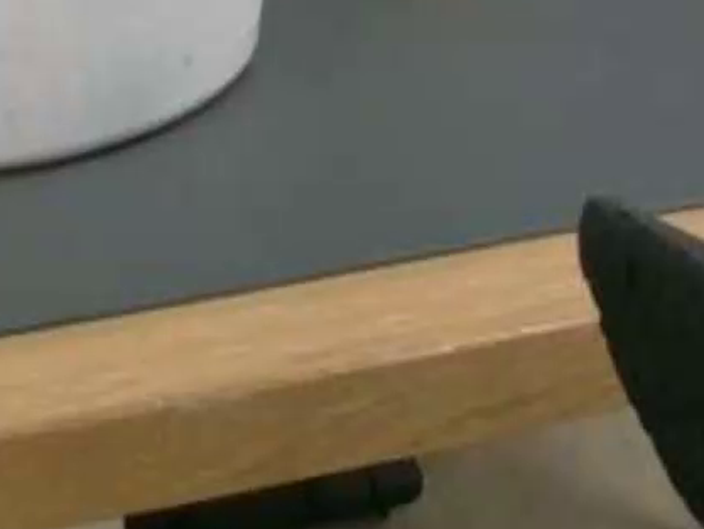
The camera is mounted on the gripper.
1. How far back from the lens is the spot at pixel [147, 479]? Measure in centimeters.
Depth: 18.7 centimeters.
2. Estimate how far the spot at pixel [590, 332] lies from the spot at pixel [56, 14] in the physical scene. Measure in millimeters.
~155 millimeters
